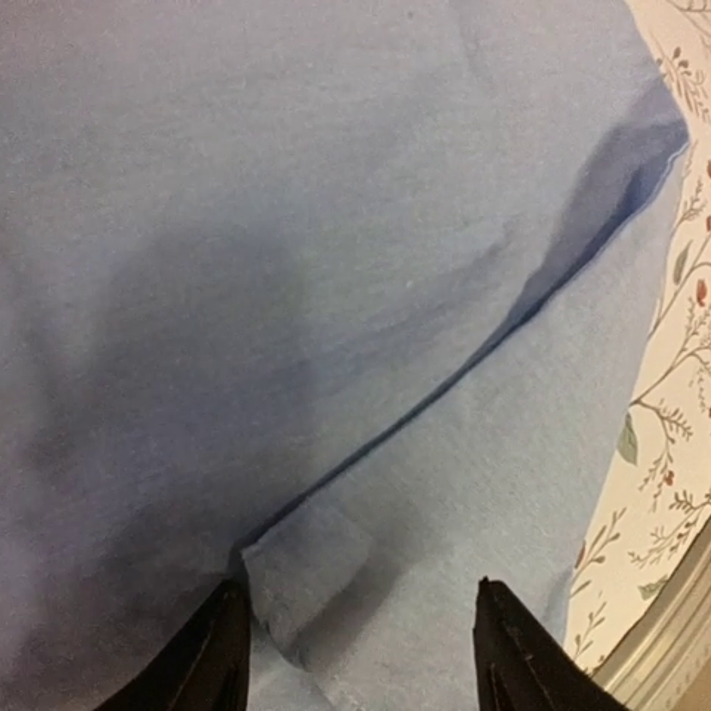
**Question:** Is the blue cloth @ (209, 240) within a radius of 4 centimeters around the gripper fingertips?
(1) No (2) Yes
**Answer:** 1

